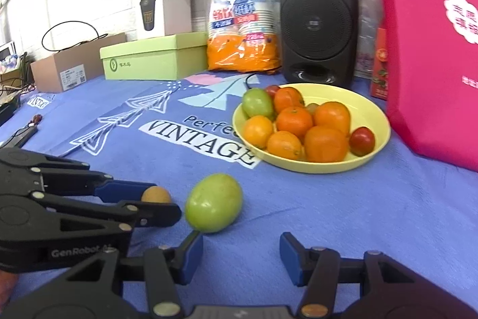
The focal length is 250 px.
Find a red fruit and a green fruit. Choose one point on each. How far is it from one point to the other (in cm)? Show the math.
Red fruit: at (362, 140), depth ≈ 22.5 cm
Green fruit: at (213, 204), depth ≈ 16.4 cm
Offset across the image ≈ 14.7 cm
Depth offset = 22.5 − 16.4 = 6.1 cm
Straight-line distance = √(offset across the image² + depth offset²) = √(14.7² + 6.1²) = 15.9 cm
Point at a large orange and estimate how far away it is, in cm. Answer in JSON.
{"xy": [326, 145], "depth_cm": 21.0}
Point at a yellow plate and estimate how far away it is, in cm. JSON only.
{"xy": [366, 113], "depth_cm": 28.3}
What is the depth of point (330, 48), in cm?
32.4
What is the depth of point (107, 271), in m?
0.070
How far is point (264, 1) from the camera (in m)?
0.391
